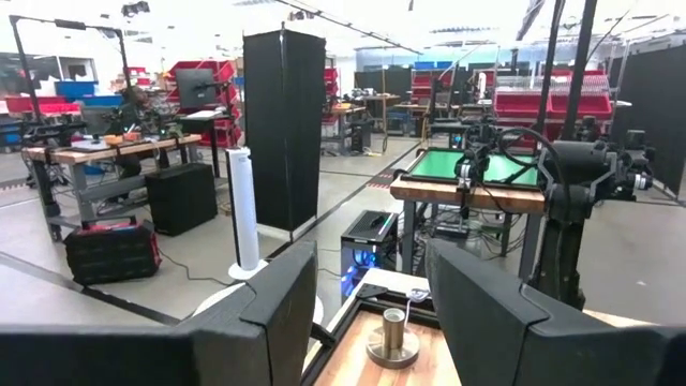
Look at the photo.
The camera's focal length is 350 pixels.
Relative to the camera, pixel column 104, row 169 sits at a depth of 138.5 in.
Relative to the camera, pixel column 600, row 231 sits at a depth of 130.5 in.
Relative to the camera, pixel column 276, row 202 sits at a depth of 130.3 in.
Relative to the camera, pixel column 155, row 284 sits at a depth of 101.6 in.
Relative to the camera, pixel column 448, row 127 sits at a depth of 120.1 in.
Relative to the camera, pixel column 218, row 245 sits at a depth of 126.4 in.
